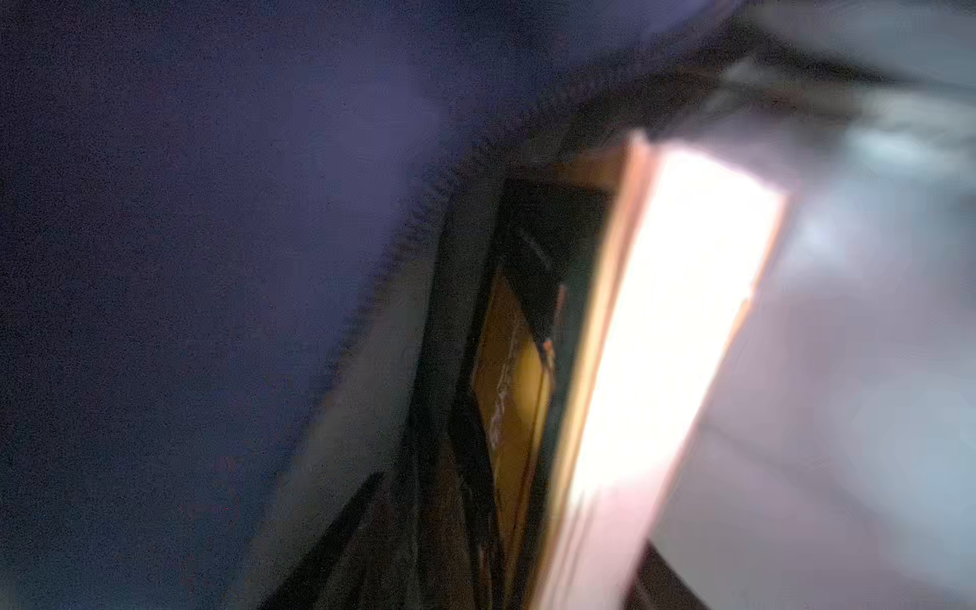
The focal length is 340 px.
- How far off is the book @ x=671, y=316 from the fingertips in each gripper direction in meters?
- right: 0.029 m, up: 0.062 m, back: 0.017 m
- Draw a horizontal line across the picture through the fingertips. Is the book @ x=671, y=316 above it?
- yes
